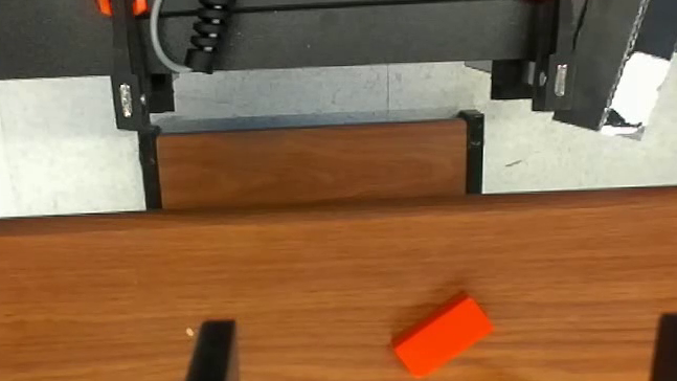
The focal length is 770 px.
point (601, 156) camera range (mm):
1306
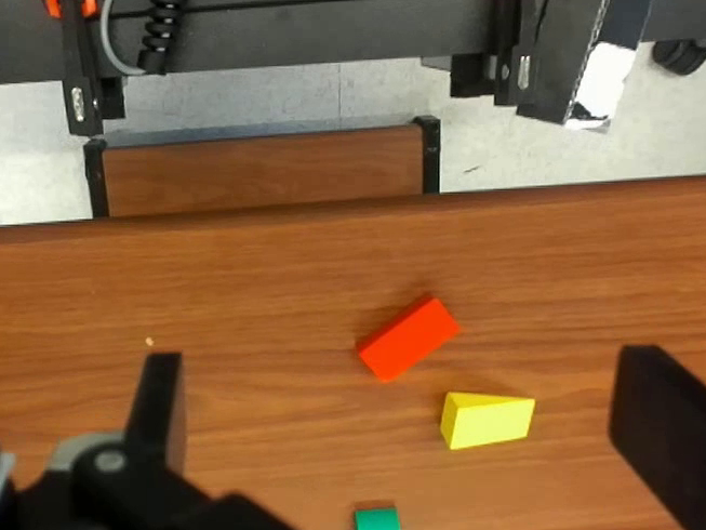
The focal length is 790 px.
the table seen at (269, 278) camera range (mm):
498
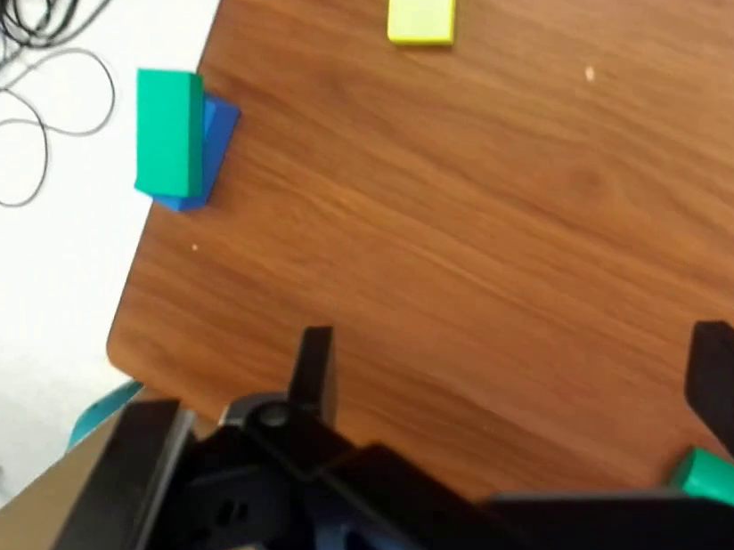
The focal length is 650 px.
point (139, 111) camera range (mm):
331
